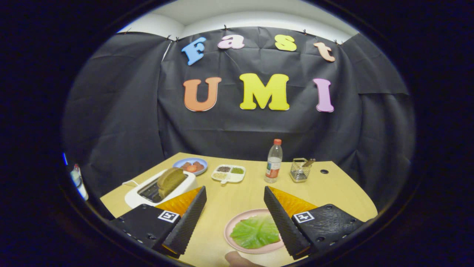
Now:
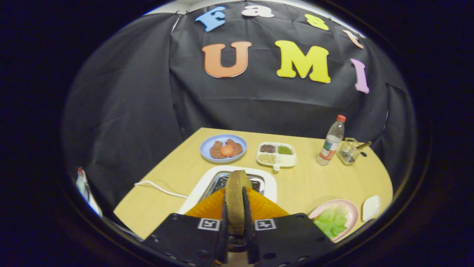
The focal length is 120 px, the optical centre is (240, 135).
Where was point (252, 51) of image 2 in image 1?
[221, 86]
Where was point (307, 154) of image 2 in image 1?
[257, 174]
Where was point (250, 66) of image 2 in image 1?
[219, 100]
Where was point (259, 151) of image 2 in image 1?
[215, 170]
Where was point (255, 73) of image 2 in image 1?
[222, 107]
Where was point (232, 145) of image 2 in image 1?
[196, 165]
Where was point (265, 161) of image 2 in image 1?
[217, 177]
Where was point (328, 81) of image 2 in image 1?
[286, 108]
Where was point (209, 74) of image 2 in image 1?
[187, 108]
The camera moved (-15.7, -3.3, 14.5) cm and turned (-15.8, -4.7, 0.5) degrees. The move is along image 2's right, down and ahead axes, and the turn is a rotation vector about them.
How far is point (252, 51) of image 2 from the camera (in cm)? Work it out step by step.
In image 1: (221, 86)
Lens distortion: too large to triangulate
Depth ≈ 52.9 cm
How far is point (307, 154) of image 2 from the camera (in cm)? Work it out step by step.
In image 1: (257, 174)
Lens distortion: too large to triangulate
Depth ≈ 46.5 cm
